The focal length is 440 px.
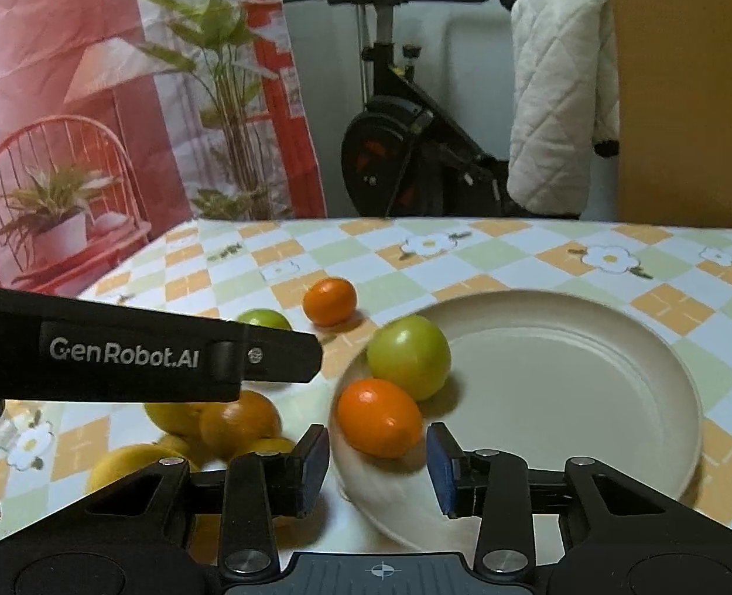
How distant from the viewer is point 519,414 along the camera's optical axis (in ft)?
0.727

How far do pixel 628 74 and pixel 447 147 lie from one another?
51.3cm

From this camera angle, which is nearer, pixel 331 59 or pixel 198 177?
pixel 198 177

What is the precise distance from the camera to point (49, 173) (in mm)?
772

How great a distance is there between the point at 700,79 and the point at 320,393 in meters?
0.562

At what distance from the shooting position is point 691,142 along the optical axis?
423mm

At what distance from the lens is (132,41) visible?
78.9 cm

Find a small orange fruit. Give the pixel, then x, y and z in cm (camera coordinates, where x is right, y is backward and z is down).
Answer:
[379,418], at (0.6, -20.2, 5.7)

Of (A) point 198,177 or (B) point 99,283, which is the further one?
(A) point 198,177

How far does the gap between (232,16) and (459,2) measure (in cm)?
67.3

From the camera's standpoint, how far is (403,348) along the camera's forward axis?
8.99 inches

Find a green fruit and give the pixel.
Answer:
[264, 320]

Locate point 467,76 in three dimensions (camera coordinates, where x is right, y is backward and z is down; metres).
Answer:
(0.328, -1.297, -0.740)

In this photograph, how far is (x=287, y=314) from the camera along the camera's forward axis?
14.62 inches

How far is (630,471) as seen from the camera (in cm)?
16.8

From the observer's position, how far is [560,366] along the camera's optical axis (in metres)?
0.243

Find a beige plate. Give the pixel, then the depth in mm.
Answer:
(574, 385), 228 mm

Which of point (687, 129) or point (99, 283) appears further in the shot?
point (99, 283)

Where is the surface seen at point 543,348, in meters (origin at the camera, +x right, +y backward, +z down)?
(0.111, -0.259, 0.031)

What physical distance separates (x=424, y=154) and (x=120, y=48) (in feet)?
2.845
